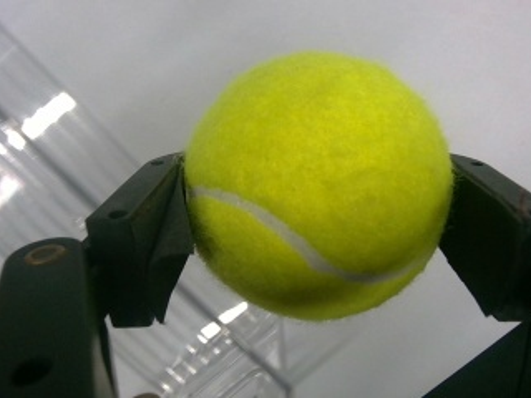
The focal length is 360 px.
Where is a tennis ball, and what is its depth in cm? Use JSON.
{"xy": [319, 176], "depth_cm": 7.7}
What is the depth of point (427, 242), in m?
0.088
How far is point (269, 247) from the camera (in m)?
0.080
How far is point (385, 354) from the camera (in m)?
0.237
